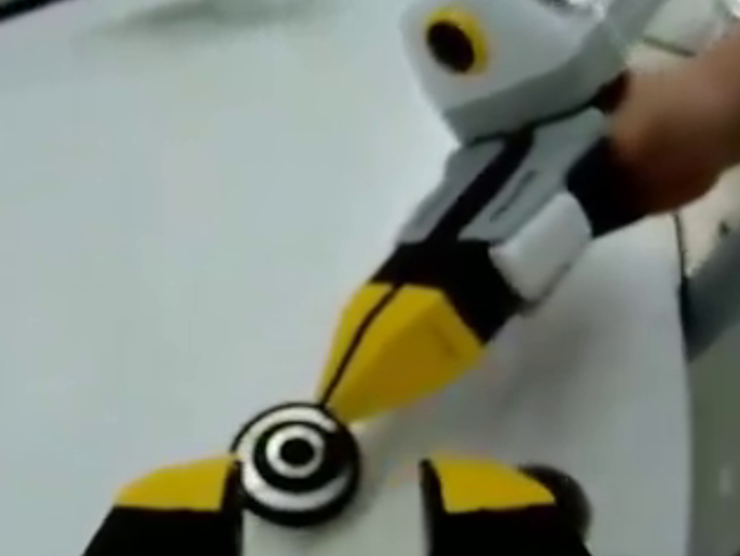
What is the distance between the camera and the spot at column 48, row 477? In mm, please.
It's about 157 mm away.
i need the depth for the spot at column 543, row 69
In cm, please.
It's 15.8 cm away.
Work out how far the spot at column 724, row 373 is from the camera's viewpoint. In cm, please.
Around 23.7 cm.
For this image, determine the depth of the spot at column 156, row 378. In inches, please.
Roughly 8.0 in.
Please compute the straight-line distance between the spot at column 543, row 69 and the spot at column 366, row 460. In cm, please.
Best guess: 15.8 cm.
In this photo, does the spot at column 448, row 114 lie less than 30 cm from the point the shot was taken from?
Yes.
